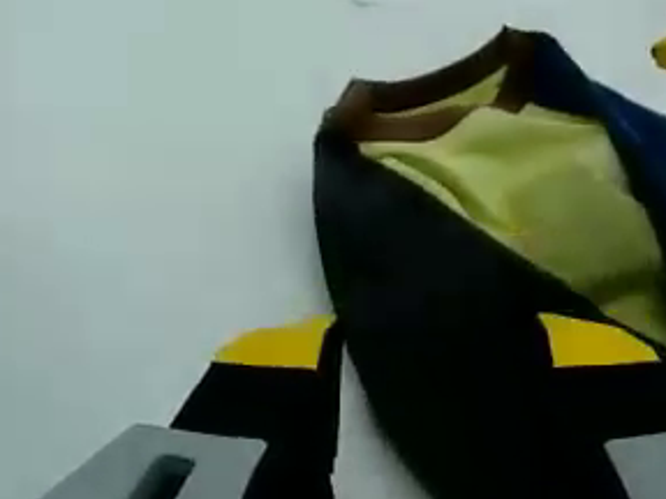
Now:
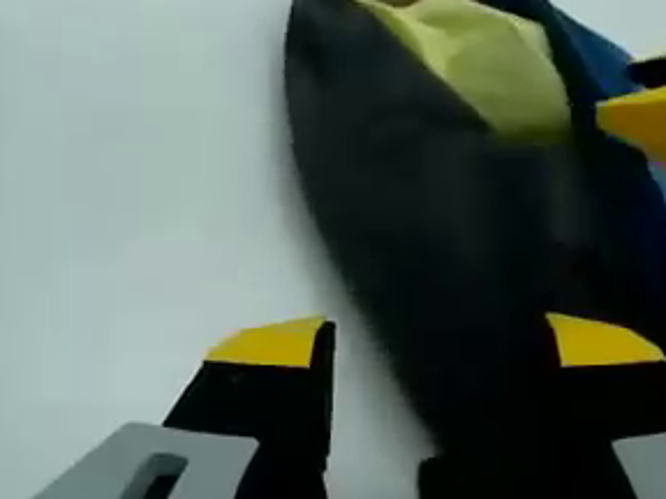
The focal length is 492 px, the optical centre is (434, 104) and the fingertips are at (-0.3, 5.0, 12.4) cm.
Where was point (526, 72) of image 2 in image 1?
[602, 216]
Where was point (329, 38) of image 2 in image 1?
[360, 223]
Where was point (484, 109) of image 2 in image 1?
[563, 272]
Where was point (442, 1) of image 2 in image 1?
[481, 121]
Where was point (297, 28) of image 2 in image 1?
[325, 217]
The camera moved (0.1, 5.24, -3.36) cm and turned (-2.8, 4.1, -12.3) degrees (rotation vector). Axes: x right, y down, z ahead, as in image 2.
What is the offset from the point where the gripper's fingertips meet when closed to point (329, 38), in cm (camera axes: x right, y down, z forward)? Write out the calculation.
In image 1: (360, 223)
Lens distortion: small
Corrected for the turn = (360, 223) rotated by (2.8, -4.1, 12.3) degrees = (303, 177)
Shift in y = 177 - 38 = 139 px
Pixels from centre = 177 - 104 = 73 px
Depth = (focal length * move down - pixels from centre * move ahead) / shift = (492 * 5.24 - 73 * (-3.36)) / 139 = (2578.08 - (-245.28)) / 139 = 2823.36 / 139 = 20.3 cm
Right of the camera = (x - centre x) * depth / focal length = (329 - 434) * 20.3 / 492 = -4.3 cm
Down from the camera = (y - centre y) * depth / focal length = (38 - 104) * 20.3 / 492 = -2.7 cm
From the fingertips = (right, down, depth) - fingertips = (-4.3, -2.7, 20.3) - (-0.3, 5.0, 12.4) = (-4.0, -7.7, 7.9) cm
Between the fingers? no
